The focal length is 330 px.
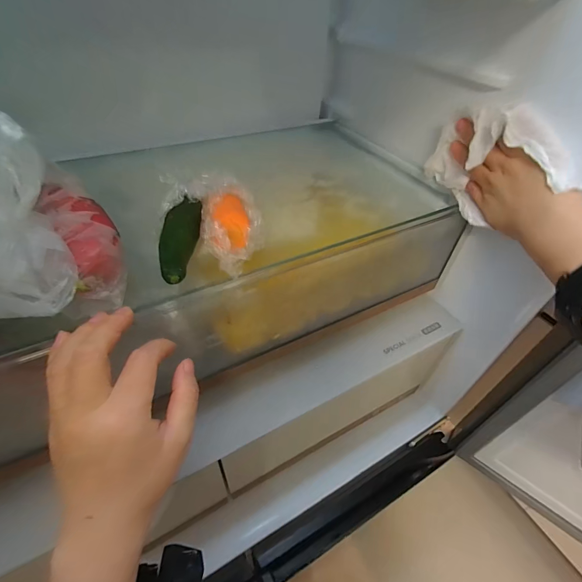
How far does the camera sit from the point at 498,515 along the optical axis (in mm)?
1246

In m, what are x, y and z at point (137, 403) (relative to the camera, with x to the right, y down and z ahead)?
(-0.096, 0.070, 0.206)

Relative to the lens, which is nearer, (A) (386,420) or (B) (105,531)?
(B) (105,531)

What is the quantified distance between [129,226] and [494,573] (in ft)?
5.44

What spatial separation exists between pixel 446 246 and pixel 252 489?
441mm

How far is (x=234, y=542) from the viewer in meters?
0.46

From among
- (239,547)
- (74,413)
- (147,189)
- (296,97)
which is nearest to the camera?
(74,413)

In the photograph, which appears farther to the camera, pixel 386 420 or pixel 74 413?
pixel 386 420

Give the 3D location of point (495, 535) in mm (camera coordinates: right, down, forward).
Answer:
(764, 915, 1229)

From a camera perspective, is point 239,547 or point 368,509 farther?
point 368,509

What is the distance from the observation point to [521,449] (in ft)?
1.67

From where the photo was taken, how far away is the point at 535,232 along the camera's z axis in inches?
11.76

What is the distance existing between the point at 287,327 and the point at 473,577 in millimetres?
1495

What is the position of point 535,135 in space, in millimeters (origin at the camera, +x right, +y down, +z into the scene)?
(241, -153, 322)

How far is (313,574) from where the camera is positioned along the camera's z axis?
124.6 centimetres

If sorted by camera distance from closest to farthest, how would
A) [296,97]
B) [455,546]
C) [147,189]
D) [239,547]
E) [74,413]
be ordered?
1. [74,413]
2. [147,189]
3. [239,547]
4. [296,97]
5. [455,546]

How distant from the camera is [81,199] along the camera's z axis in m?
0.28

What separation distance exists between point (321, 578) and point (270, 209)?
1488mm

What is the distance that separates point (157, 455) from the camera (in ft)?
0.69

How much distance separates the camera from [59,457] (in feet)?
0.66

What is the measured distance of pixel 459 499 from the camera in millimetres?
1314

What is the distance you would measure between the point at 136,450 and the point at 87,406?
0.04 meters

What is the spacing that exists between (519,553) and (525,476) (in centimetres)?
104.4
